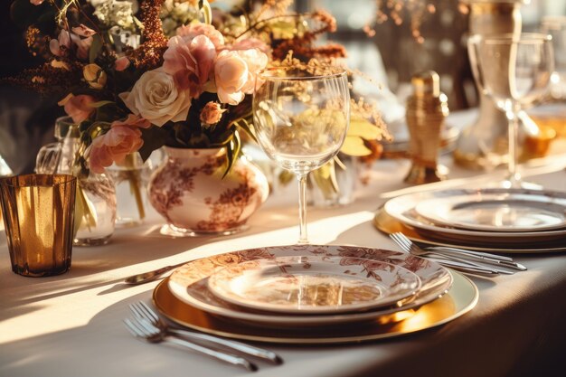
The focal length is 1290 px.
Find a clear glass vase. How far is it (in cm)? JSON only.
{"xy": [87, 187], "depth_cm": 160.8}
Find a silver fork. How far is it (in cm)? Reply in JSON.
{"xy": [194, 335], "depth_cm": 119.8}
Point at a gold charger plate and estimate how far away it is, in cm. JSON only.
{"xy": [321, 334], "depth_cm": 120.1}
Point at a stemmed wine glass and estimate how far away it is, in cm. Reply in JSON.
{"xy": [302, 120], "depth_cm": 145.8}
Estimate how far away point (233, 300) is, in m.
1.220
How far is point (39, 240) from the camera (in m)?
1.451
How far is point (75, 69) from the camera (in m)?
1.574
